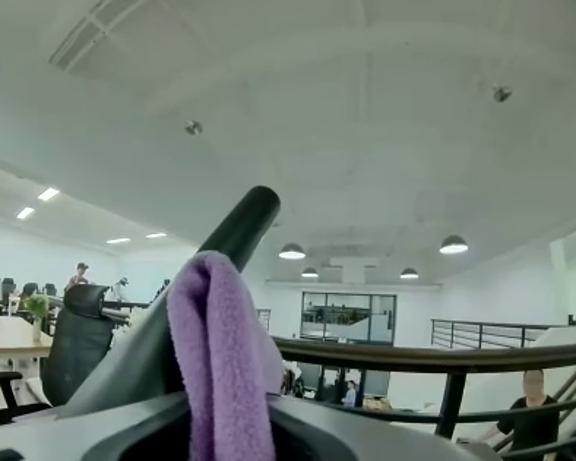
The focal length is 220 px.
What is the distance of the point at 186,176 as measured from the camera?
10.657 feet

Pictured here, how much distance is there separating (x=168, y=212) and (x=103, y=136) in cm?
141.9

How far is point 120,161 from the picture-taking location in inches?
86.20

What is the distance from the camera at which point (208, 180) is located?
145.57 inches

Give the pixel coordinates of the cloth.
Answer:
(224, 392)

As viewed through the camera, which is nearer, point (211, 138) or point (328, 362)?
point (328, 362)

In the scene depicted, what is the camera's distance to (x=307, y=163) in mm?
3688

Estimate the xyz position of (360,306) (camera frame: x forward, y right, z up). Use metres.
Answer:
(6.735, 2.331, -2.260)

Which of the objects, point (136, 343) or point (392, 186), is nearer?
point (136, 343)

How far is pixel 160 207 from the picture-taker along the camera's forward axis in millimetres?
2857

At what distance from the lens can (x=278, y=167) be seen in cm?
372.4

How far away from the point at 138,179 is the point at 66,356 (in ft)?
7.997

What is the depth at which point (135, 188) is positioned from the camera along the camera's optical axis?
2422 millimetres

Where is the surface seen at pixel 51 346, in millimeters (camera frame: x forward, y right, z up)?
(608, -1202, -554)

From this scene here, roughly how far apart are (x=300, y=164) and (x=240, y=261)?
3688mm

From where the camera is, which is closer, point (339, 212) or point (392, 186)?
point (392, 186)

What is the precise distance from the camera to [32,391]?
2.440ft

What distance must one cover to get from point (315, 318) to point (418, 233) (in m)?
3.798

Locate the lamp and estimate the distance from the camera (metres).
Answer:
(293, 252), 4.171 metres
